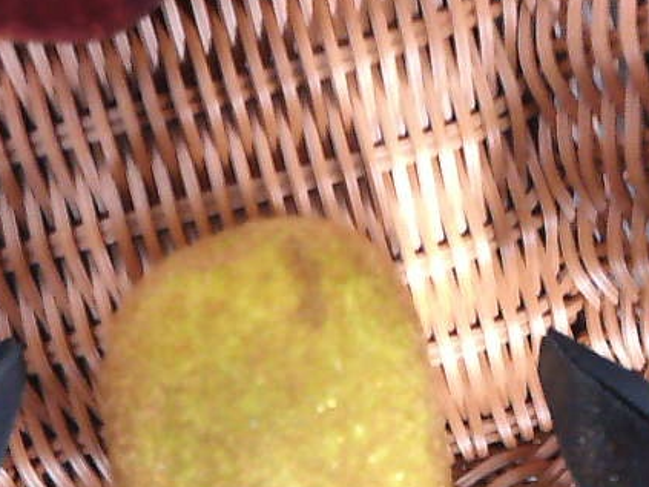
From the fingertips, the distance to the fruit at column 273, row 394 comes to 0.02 metres.
